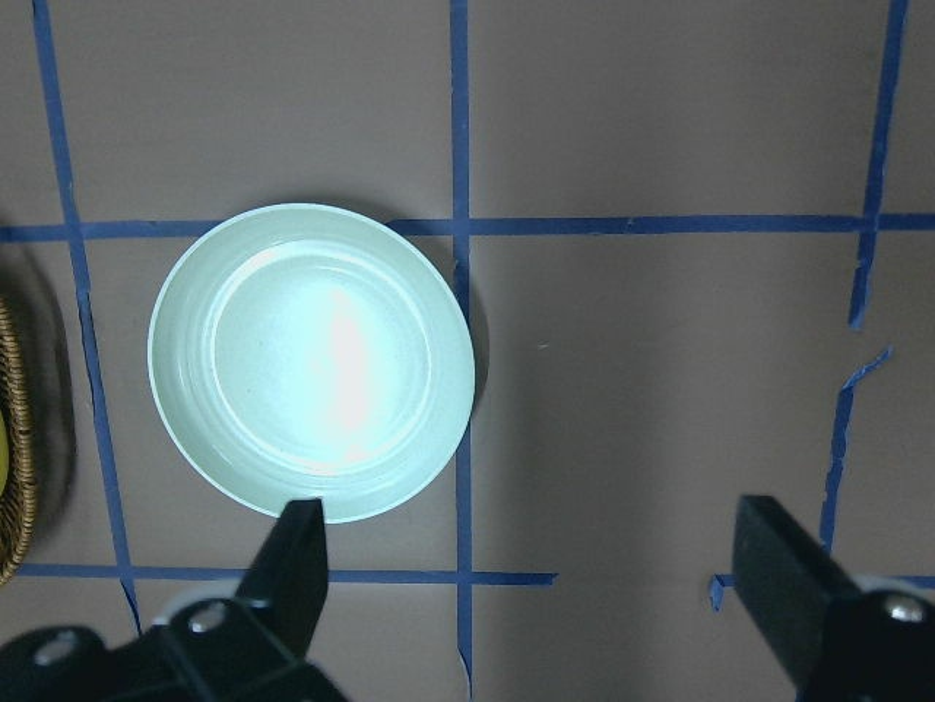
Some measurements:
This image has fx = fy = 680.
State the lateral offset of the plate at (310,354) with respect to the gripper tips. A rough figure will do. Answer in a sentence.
The lateral shift required before the jaws line up with the plate at (310,354) is 12 cm left.

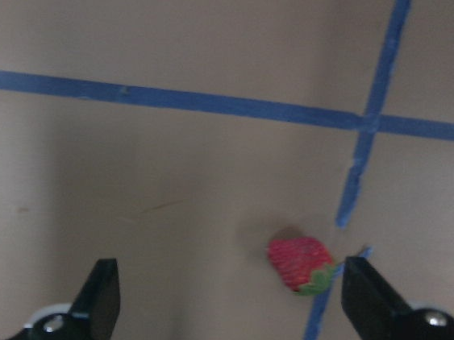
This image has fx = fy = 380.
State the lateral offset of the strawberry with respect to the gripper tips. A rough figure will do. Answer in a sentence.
The lateral shift required before the jaws line up with the strawberry is 5 cm right.

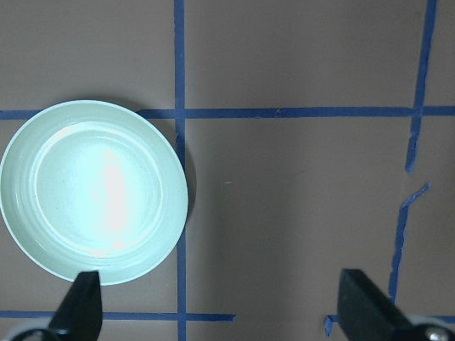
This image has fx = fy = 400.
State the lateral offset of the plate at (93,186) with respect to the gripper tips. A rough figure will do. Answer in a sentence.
The lateral shift required before the jaws line up with the plate at (93,186) is 12 cm left.

